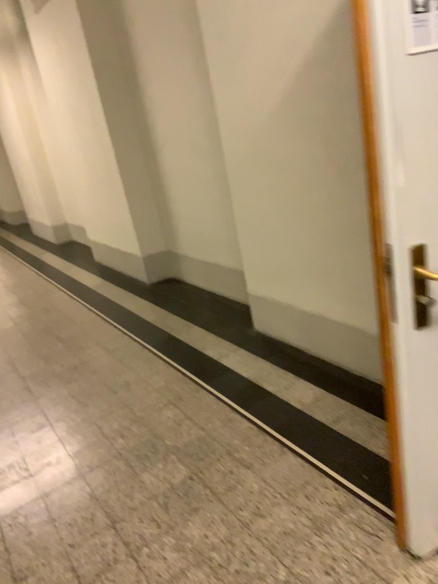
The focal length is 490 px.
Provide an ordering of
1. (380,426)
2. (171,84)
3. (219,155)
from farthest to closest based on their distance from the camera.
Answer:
(171,84) → (219,155) → (380,426)

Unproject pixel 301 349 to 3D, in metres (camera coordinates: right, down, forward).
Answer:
(0.52, 0.40, 3.07)

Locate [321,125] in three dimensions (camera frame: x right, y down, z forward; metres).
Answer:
(0.49, -0.75, 2.29)

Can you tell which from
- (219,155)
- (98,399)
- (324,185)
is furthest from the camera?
(219,155)

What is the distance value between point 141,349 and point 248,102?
6.06 feet

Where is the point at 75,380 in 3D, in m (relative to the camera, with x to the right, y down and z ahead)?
(-0.95, 0.64, 3.26)

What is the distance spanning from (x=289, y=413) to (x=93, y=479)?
3.29 feet

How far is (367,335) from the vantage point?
8.25ft

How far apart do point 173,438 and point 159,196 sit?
2.80 metres

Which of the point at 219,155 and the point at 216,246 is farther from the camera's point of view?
the point at 216,246

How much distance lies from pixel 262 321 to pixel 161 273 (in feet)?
6.15

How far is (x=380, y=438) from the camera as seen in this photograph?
2.18 metres

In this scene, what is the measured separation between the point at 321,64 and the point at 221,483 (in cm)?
189

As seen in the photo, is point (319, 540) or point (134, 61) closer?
point (319, 540)

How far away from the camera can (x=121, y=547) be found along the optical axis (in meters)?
1.89

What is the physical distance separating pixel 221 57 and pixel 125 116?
6.59ft

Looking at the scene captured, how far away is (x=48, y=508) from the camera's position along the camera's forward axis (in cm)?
217

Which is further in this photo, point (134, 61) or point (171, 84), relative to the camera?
point (134, 61)

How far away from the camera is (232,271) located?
3.90 meters

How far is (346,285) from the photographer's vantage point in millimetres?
2539

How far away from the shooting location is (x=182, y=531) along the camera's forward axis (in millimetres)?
1901

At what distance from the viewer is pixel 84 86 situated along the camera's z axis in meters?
4.49

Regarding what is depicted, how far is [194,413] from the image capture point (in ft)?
8.68
